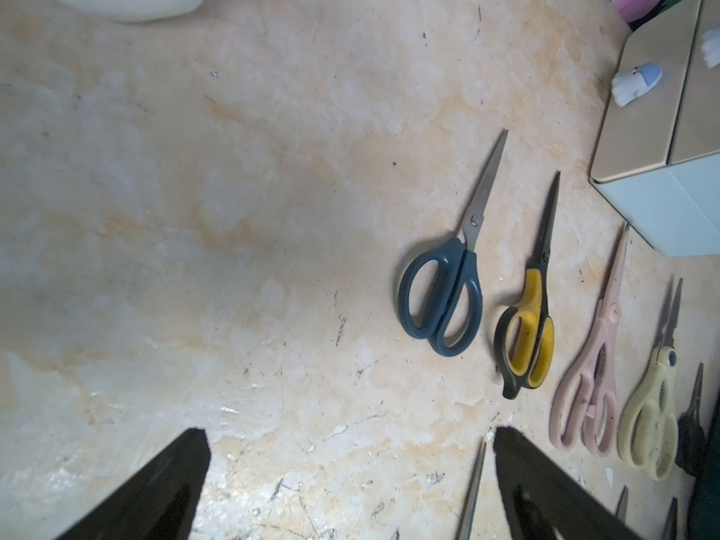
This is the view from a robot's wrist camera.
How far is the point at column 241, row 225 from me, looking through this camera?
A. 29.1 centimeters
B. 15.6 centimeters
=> B
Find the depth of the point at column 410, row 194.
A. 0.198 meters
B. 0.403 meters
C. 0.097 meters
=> A
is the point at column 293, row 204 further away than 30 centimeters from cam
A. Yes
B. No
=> B
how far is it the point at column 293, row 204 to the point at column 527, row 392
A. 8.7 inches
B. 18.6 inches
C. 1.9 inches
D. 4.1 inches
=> A
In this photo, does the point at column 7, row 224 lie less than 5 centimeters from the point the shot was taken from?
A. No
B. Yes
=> A
